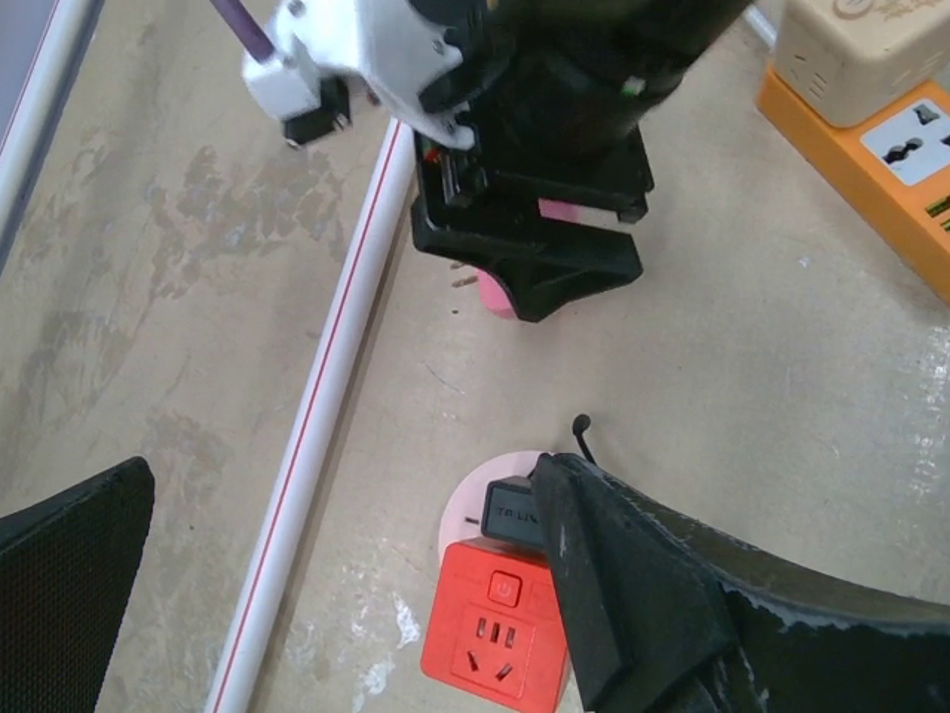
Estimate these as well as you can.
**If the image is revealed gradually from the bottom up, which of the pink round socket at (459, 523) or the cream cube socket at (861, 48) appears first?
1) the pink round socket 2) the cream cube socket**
1

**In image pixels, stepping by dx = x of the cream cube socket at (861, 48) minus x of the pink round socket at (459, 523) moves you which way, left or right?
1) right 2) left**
1

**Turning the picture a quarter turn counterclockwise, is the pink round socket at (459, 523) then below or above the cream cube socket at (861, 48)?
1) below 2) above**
1

